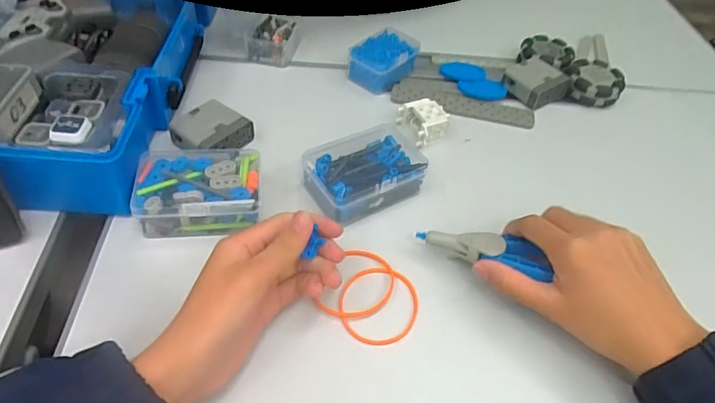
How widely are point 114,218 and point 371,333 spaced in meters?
0.222

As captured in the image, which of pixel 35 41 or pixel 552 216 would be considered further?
pixel 35 41

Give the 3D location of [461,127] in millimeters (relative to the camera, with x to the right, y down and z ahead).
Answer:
(104, -74, 510)

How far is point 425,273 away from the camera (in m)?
0.395

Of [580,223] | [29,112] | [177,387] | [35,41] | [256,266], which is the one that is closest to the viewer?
[177,387]

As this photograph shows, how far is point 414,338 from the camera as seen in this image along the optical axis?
361mm

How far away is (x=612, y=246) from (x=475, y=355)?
0.116 meters

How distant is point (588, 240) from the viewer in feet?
1.087

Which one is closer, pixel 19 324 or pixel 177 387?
pixel 177 387

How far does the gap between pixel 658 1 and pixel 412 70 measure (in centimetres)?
45.0

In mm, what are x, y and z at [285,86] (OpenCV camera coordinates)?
(-75, -120, 532)

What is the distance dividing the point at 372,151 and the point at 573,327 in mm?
213

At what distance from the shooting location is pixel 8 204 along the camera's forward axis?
0.359 meters

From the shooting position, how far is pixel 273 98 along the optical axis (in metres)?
0.513

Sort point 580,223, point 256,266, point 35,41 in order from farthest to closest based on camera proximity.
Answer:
1. point 35,41
2. point 580,223
3. point 256,266

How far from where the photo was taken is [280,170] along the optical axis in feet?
1.486

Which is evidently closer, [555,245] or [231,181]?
[555,245]

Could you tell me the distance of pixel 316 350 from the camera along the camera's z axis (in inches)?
13.74

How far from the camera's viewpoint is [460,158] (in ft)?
1.602

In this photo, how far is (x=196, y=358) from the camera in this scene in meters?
0.286

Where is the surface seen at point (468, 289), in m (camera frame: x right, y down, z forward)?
(0.083, 0.066, 0.384)

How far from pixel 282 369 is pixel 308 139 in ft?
0.727

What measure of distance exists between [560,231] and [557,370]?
94 mm
